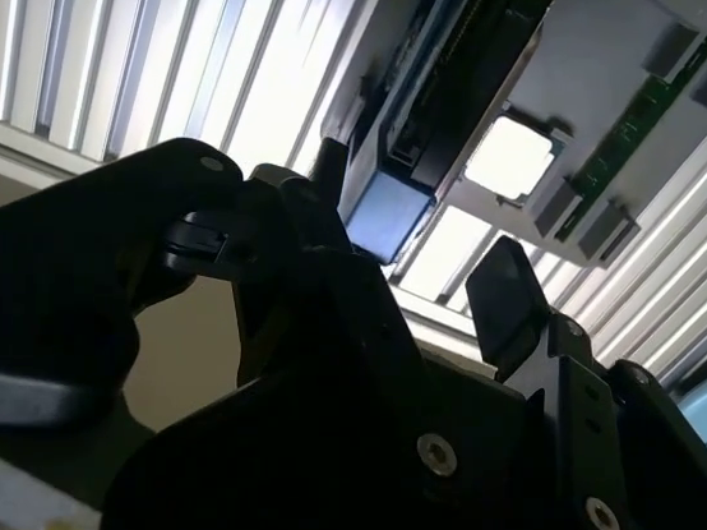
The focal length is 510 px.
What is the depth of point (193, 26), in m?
0.264
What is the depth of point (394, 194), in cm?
14.9
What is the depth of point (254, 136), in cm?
29.6
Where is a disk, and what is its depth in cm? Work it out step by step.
Position in the image: (387, 211)
Endpoints: (359, 202), (411, 232)
Span in pixels = sqrt((411 - 359)^2 + (232 - 202)^2) = 60 px
Physical span: about 1.8 cm
Depth = focal length * physical span / span in pixels = 510 * 1.8 / 60 = 15.3 cm
